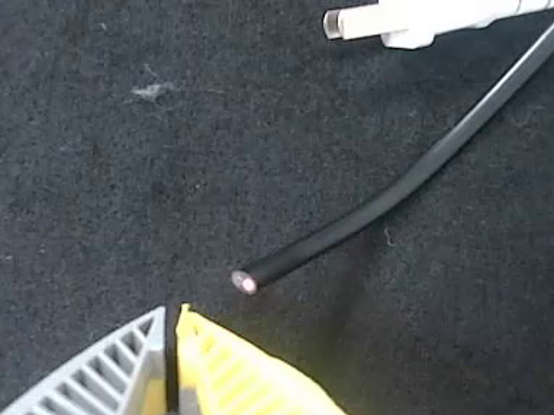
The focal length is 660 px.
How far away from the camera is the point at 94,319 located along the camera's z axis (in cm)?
14.7

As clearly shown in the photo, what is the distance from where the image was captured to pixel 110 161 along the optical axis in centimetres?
15.6

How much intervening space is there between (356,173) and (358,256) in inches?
0.77

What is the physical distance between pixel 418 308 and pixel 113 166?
78 mm

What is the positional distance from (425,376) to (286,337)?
3.1 centimetres

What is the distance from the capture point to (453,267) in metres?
0.152

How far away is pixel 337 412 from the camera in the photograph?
9.6 cm

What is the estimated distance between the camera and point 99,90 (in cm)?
16.1

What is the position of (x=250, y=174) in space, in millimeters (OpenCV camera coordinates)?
(-6, -8, 156)

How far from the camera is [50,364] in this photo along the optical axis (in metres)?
0.144

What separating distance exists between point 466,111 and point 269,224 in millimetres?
54

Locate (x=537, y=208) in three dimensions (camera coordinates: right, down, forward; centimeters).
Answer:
(5.8, 0.0, 15.6)

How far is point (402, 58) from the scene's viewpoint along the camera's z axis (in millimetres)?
165

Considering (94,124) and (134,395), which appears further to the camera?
(94,124)

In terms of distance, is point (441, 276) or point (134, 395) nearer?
point (134, 395)

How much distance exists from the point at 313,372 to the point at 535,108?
0.264ft

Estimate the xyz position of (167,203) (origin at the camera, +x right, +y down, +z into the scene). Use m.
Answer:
(-0.026, -0.001, 0.154)

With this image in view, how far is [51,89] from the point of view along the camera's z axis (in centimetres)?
16.0

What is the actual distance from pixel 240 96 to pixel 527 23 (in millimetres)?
71

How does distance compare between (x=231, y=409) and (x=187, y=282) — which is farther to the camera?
(x=187, y=282)

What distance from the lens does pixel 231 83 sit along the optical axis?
0.162 m
